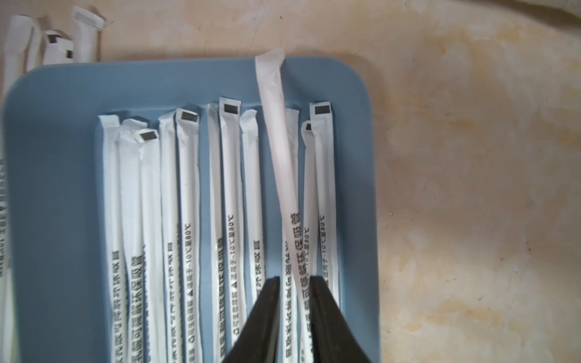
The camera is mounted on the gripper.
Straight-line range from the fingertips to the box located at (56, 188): 6 inches.
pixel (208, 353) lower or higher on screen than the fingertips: Lower.
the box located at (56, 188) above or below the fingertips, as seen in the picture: Above.
